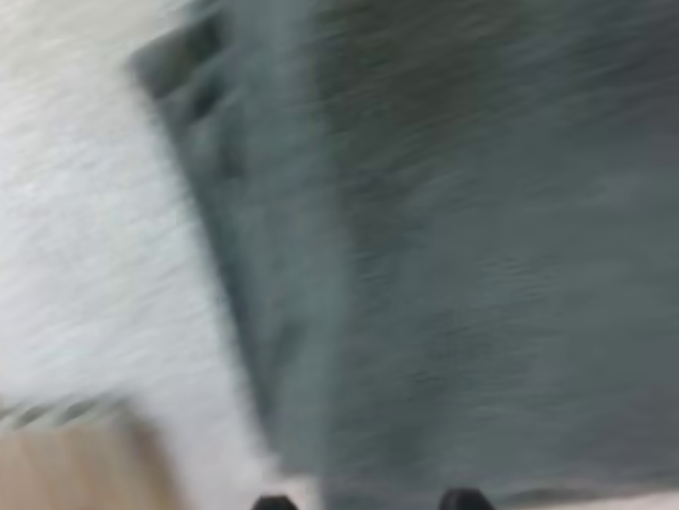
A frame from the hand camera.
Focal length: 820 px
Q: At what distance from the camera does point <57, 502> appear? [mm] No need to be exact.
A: 280 millimetres
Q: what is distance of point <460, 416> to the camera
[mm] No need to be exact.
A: 201 millimetres
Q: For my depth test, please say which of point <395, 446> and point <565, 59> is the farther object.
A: Point <395, 446>
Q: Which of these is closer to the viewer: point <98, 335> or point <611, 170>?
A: Point <611, 170>
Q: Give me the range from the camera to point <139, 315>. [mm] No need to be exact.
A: 237 millimetres
